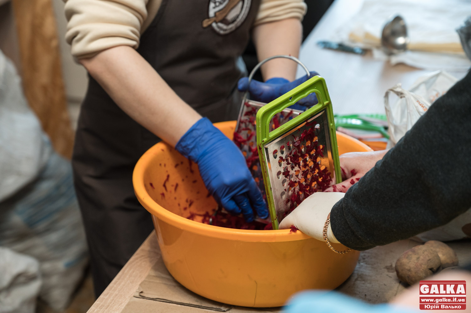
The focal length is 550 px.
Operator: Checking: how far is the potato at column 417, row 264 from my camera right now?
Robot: 84 centimetres.
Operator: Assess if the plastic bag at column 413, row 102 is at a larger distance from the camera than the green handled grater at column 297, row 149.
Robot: Yes.
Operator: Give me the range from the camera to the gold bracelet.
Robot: 78 centimetres.
